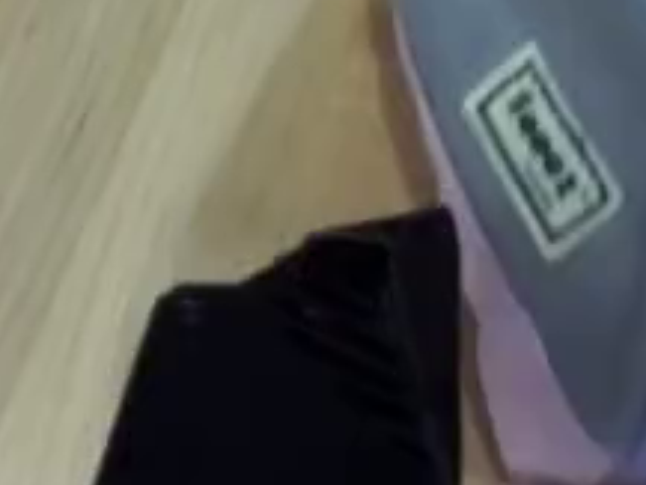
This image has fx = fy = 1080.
What is the depth value of the lilac bag at 584,60? I need it in inches. Just the number.

7.9

Which one's nearer, the point at 397,66 or the point at 269,406?

point at 269,406

The point at 269,406 to the lilac bag at 584,60, how far? I need it in inches. Just the number.

4.3

Need depth of the point at 194,269 from the camera. I need it in inches. Just the number.

10.2

Find the distance between the point at 397,66 and the point at 102,266. I need it in inches. Just the number.

3.6

distance camera the point at 102,266
I need it in inches. Just the number.

10.2

